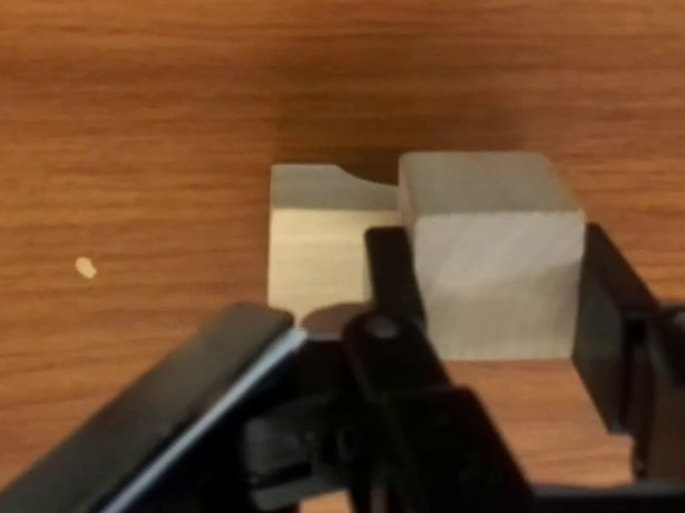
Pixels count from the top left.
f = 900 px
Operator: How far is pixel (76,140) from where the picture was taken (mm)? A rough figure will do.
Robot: 201
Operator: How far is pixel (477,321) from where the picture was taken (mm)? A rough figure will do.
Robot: 160
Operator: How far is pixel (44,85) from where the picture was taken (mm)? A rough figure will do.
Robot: 196
